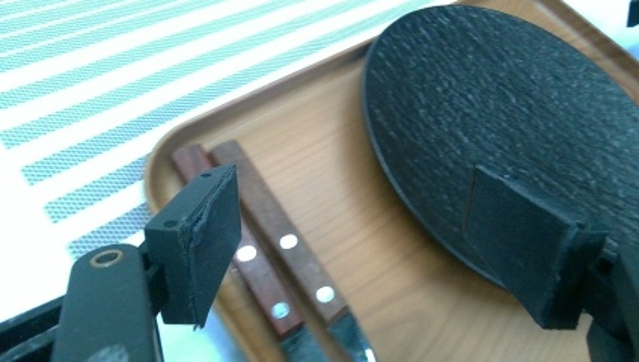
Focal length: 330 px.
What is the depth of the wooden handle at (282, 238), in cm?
15.2
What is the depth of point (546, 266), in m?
0.07
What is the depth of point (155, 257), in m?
0.07
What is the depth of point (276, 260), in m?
0.15
